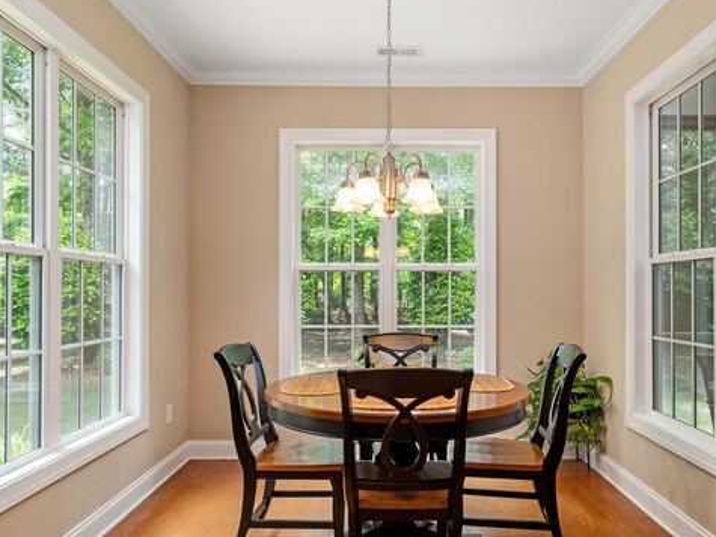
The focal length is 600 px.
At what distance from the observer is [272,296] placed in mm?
4356

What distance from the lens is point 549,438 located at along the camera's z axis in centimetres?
266

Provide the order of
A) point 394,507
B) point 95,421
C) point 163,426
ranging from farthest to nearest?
point 163,426
point 95,421
point 394,507

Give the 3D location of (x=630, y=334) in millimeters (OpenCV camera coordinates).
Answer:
(1605, 385, 3423)

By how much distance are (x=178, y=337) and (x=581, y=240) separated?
9.59ft

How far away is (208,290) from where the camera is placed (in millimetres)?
4386

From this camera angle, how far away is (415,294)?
14.5 ft

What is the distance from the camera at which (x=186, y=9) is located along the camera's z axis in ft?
11.3

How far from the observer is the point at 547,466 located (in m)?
2.50

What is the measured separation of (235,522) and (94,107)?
2286 mm

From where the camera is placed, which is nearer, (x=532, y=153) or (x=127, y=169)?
(x=127, y=169)

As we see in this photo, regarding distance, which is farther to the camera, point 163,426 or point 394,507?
point 163,426

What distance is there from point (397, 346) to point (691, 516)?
5.77 feet

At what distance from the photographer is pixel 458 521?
84.6 inches

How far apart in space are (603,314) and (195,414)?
2.93m

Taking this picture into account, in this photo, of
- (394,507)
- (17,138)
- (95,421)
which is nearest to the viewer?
(394,507)

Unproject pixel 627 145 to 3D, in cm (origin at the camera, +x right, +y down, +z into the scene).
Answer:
(160, -73, 348)

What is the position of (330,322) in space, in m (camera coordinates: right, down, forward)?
(-0.19, 0.39, 4.42)

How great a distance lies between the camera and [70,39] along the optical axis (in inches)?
109

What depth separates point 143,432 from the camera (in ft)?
11.7

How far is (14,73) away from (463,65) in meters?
2.73

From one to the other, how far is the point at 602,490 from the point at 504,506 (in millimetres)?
701
